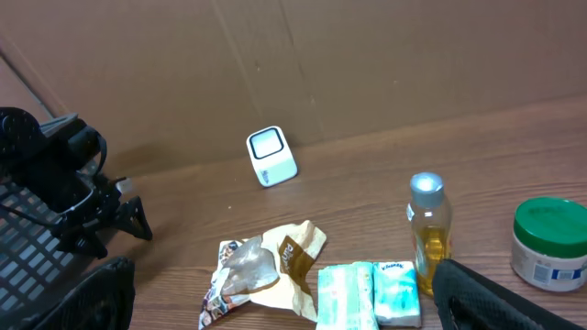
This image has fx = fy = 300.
How far would my fingertips travel in a straight line to get to the packet at pixel (394, 276) in m?
0.326 m
lateral delta fingertips to the barcode at pixel (541, 270)
In m, please.
Right by 0.264 m
find the forward offset of the barcode at pixel (541, 270) from the fingertips along the tool axis
In m, please.
0.167 m
